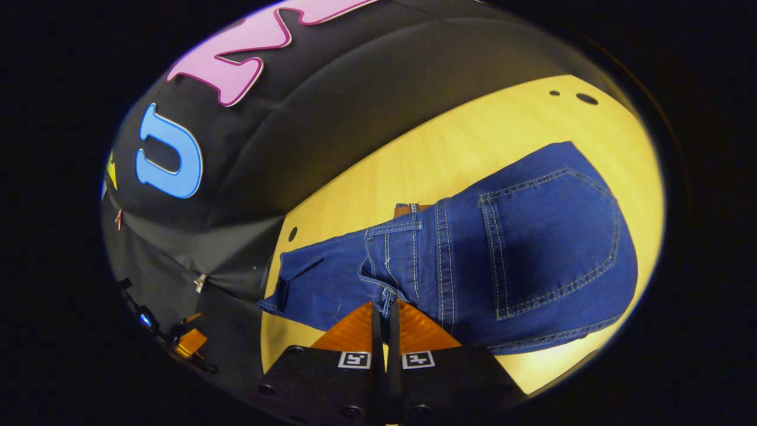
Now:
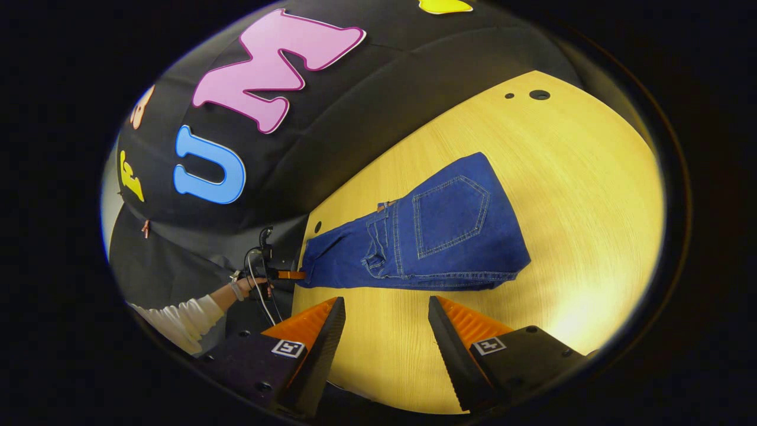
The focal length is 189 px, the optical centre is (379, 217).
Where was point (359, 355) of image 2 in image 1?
out of view
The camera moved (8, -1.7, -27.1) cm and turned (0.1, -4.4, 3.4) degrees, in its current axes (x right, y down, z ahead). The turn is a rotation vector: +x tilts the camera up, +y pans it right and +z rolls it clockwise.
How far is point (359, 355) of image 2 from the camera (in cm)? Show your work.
Same point in image 1: out of view, so can't triangulate
Depth by eye ≈ 30.4 cm
